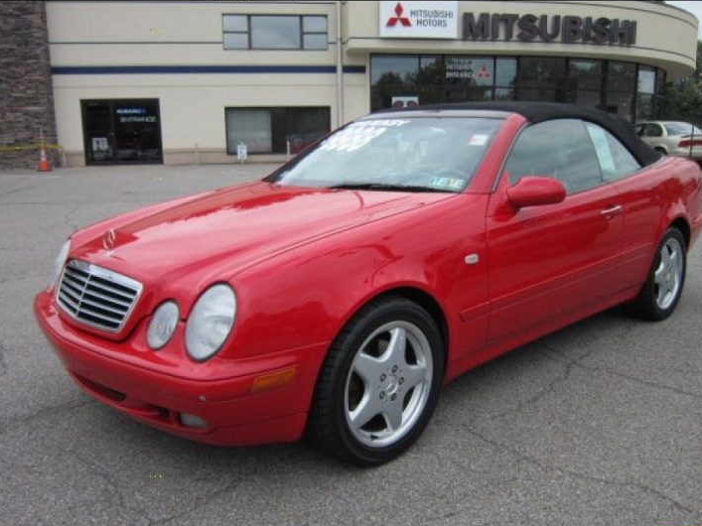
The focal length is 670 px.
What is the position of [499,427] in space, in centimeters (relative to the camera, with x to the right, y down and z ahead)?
(70, 78, 314)

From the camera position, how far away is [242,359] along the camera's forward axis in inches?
91.9

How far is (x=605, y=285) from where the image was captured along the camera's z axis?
3.99 metres

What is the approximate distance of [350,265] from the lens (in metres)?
2.60

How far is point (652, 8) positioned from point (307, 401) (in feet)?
103

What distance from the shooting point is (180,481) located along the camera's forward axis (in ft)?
8.75

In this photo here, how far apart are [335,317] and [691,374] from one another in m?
2.37

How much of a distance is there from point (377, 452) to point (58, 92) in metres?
25.4

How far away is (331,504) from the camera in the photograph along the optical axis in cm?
252

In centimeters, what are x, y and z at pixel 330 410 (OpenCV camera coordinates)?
(-8, 56, 254)

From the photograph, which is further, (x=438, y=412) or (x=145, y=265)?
(x=438, y=412)

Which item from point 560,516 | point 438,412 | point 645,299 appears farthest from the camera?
point 645,299

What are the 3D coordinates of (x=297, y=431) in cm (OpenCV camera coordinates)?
(-21, 65, 255)

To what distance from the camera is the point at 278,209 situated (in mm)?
3186

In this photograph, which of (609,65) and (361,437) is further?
(609,65)

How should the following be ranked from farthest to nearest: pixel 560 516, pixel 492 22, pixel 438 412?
pixel 492 22 → pixel 438 412 → pixel 560 516

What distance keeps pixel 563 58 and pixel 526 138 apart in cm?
2653

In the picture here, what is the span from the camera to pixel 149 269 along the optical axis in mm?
2612

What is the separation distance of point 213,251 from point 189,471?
36.3 inches

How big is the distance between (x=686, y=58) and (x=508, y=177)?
33.0m

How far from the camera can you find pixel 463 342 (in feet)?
10.2

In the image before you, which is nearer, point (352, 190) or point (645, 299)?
point (352, 190)

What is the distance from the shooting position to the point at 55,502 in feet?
8.29
